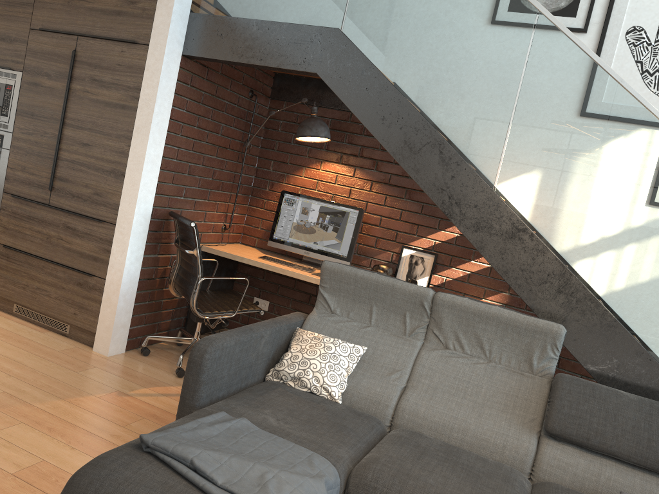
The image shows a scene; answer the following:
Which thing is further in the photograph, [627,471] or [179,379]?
[179,379]

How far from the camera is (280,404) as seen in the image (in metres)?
2.48

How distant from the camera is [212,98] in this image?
4061 millimetres

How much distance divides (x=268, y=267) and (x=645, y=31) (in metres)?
2.97

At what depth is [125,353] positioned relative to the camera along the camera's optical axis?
151 inches

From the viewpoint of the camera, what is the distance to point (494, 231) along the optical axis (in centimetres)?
294

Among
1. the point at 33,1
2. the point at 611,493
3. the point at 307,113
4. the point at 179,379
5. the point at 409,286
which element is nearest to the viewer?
the point at 611,493

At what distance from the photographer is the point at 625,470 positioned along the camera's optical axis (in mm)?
2390

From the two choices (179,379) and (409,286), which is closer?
(409,286)

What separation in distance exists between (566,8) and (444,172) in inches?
71.0

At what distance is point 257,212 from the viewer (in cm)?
483

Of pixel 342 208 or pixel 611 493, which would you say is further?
pixel 342 208

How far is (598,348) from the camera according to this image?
2759 mm

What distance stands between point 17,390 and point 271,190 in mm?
2473

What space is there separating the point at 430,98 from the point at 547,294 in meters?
1.20

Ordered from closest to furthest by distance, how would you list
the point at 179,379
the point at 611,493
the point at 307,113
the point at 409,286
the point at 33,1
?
the point at 611,493
the point at 409,286
the point at 179,379
the point at 33,1
the point at 307,113

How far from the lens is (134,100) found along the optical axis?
3.61 meters

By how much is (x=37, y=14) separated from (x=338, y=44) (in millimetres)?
2200

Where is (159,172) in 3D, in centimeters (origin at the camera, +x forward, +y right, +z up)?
(374, -111, 49)

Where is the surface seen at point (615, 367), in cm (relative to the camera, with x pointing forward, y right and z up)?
(273, 137, -58)

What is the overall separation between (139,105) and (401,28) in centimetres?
169

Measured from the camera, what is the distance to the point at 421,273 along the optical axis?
168 inches

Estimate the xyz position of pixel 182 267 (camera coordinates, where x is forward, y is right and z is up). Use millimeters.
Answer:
(3947, -1017, -145)
